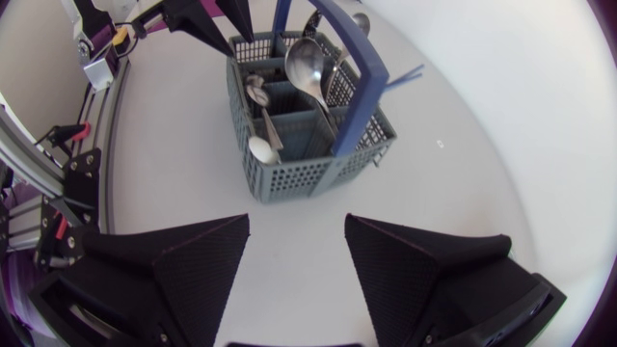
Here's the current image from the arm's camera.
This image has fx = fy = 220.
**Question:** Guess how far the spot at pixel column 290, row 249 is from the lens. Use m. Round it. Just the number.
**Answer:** 0.26

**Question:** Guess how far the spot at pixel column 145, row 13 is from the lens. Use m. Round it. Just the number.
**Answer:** 0.13

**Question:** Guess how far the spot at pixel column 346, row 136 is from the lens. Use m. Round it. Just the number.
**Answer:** 0.17

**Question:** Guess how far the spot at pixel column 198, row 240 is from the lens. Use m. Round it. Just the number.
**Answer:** 0.06

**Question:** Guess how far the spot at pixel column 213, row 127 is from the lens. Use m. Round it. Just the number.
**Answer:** 0.33

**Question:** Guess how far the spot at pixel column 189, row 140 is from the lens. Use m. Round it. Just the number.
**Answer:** 0.31

